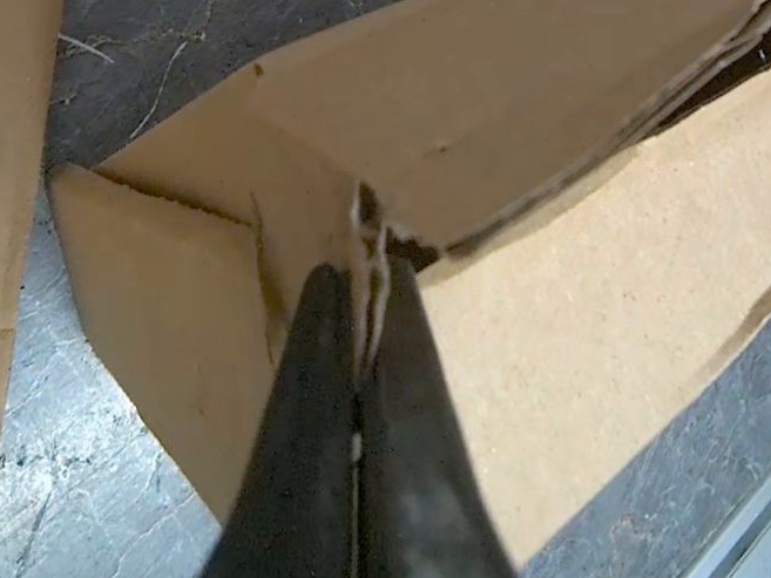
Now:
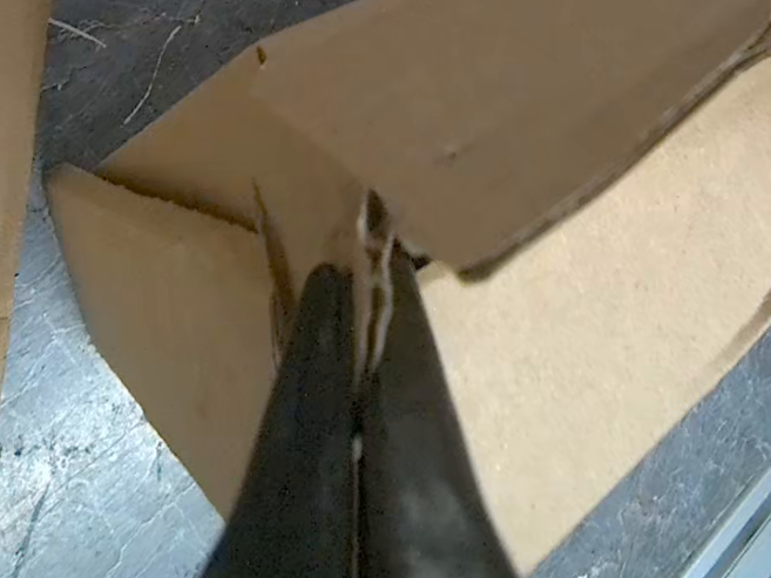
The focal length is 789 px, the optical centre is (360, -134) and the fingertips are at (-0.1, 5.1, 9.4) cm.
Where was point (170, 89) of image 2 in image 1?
[174, 103]
